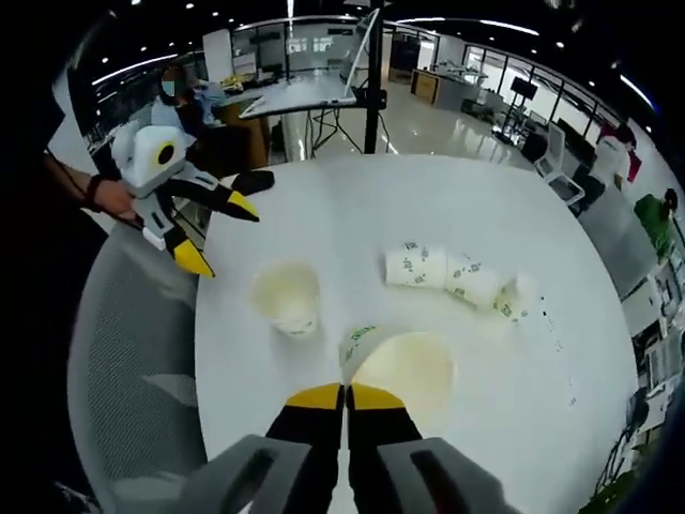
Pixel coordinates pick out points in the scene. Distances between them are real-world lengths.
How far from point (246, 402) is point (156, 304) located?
210 mm

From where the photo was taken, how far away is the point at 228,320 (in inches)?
11.09

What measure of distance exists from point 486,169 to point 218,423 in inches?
34.45

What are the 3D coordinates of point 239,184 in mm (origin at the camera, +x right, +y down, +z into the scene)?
(-225, -192, 416)

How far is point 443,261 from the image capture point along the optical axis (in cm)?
27.1

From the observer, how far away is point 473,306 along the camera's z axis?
30.5 centimetres

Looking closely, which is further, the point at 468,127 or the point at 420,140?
the point at 468,127

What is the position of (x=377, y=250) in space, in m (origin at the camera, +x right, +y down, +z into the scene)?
(0.053, -0.038, 0.354)

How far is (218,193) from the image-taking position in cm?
23.3

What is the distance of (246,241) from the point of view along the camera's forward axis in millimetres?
357

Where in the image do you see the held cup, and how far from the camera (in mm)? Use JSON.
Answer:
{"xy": [405, 367], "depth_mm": 108}

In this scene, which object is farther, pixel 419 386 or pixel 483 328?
pixel 483 328

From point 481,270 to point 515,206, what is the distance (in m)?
0.393

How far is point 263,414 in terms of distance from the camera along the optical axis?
219mm

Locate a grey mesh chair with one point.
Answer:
(127,353)

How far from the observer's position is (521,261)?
36.0 centimetres

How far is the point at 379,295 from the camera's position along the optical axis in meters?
0.312

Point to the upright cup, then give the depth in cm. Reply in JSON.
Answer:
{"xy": [286, 298], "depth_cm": 20.9}

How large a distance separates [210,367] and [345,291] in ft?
0.719

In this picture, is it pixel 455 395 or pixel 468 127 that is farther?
pixel 468 127
